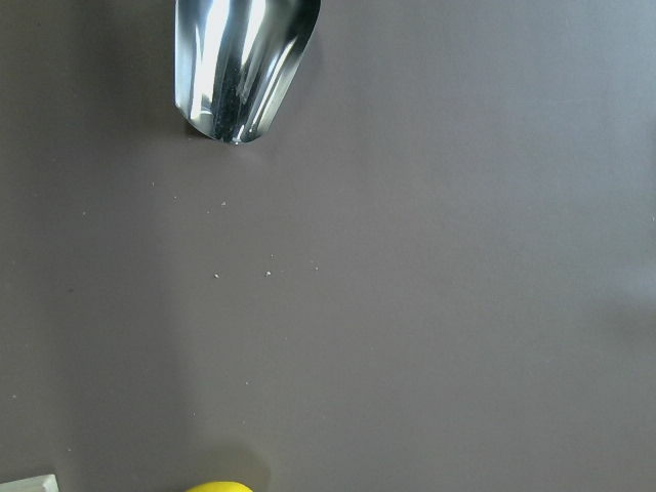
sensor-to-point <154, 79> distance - 353 mm
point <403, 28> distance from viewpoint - 373 mm
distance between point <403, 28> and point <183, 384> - 327 mm
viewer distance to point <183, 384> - 366 mm
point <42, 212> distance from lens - 348 mm
